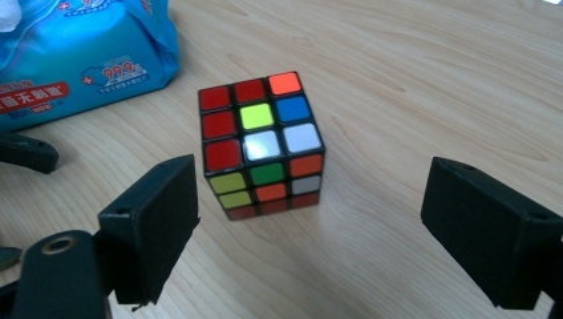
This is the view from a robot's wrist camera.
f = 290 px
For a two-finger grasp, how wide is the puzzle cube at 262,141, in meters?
0.053 m

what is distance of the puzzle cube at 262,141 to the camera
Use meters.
0.132 m

